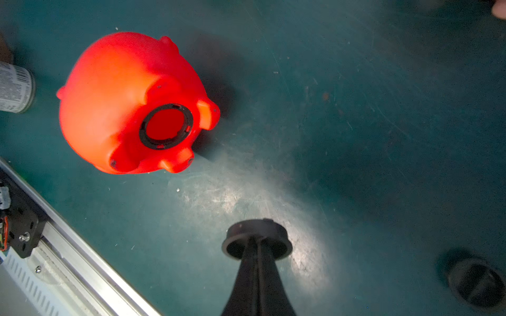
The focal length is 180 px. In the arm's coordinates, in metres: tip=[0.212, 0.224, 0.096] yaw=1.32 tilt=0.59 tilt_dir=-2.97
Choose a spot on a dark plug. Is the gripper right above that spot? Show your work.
Dark plug: pixel (256, 228)
Where the gripper would land: (275, 209)
Offset right in the picture ≈ 0.002 m
Offset up in the picture ≈ 0.012 m (as if seen from straight overhead; perspective puts the point's pixel below the landing spot)
Picture right, in the arm's axes = (cos(yaw), sin(yaw)) = (cos(1.32), sin(1.32)) = (0.248, 0.969)
Picture up, in the arm's axes = (-sin(yaw), cos(yaw)) = (-0.969, 0.248)
Move = offset right × picture right + offset up × picture up = 0.002 × (0.248, 0.969) + 0.012 × (-0.969, 0.248) = (-0.011, 0.005) m
New position = tip + move = (0.212, 0.224) + (-0.011, 0.005) = (0.201, 0.229) m
Distance to move = √((-0.011)² + 0.005²) = 0.012 m
Lined up (within 0.02 m)? 0.012 < 0.02, so yes
